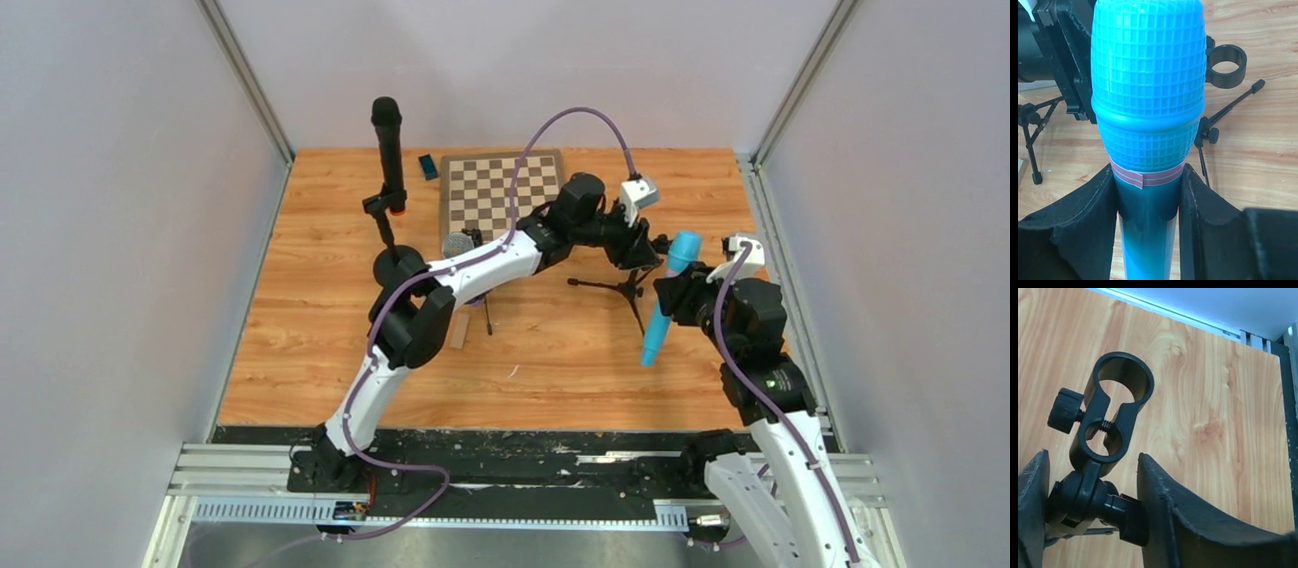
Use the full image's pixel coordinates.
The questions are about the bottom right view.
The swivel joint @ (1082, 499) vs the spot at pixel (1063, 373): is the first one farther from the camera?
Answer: no
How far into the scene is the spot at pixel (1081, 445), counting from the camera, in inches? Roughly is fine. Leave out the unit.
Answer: 5
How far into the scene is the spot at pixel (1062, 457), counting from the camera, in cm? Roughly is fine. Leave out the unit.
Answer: 30
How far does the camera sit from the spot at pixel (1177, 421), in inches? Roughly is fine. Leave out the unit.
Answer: 15
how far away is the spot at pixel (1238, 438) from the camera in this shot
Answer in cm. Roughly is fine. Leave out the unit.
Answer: 41
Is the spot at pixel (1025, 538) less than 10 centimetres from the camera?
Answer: yes
